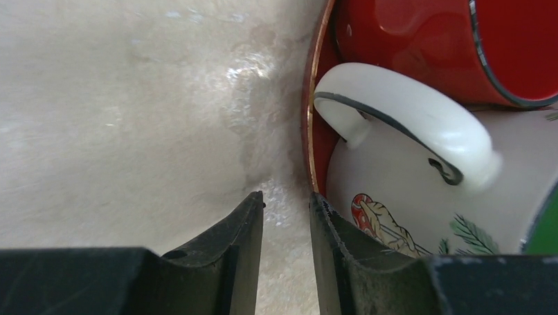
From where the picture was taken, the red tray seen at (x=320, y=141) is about 173 mm away.
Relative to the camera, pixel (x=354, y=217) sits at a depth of 152 mm.
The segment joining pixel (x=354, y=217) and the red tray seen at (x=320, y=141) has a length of 47 mm.
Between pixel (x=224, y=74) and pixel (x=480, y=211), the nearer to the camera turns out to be pixel (x=480, y=211).
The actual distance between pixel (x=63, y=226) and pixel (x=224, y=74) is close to 103 mm.
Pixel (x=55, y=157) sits 133 mm from the camera.
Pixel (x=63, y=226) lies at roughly 139 mm from the camera.
